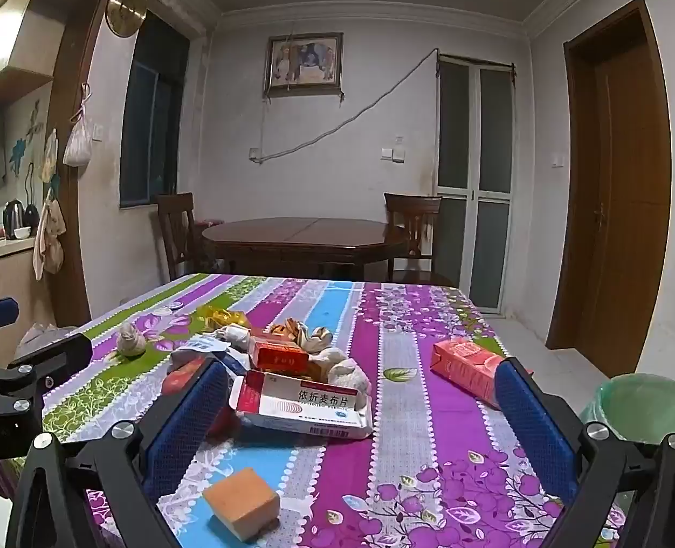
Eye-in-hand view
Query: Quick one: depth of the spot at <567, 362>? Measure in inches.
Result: 66.2 inches
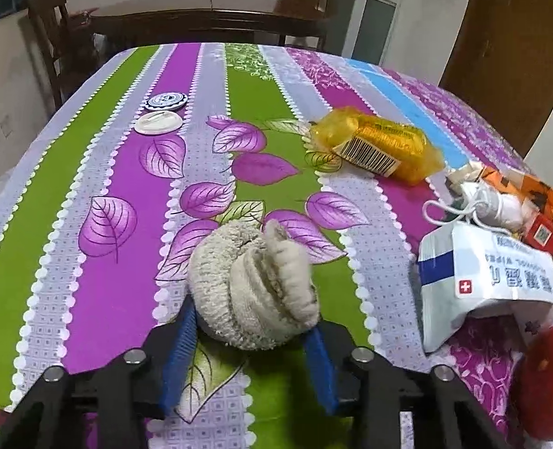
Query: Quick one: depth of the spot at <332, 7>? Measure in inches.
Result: 65.6 inches
